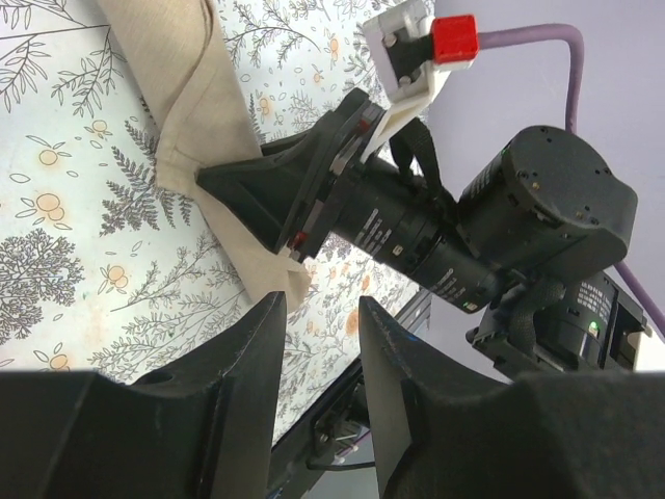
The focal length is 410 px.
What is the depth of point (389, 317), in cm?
11.3
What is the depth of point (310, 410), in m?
0.514
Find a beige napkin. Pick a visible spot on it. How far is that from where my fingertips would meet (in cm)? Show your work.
Where the fingertips would meet: at (320, 302), depth: about 14.9 cm
Beige napkin: at (169, 38), depth: about 22.4 cm
Ahead = object depth - fingertip depth = 22.4 - 14.9 = 7.5 cm
Right of the fingertips: about -8.5 cm
Down from the fingertips: about -13.7 cm
Total distance = sqrt(ahead^2 + right^2 + down^2) = sqrt(7.5^2 + (-8.5)^2 + (-13.7)^2) = 17.8 cm
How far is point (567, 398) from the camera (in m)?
0.032
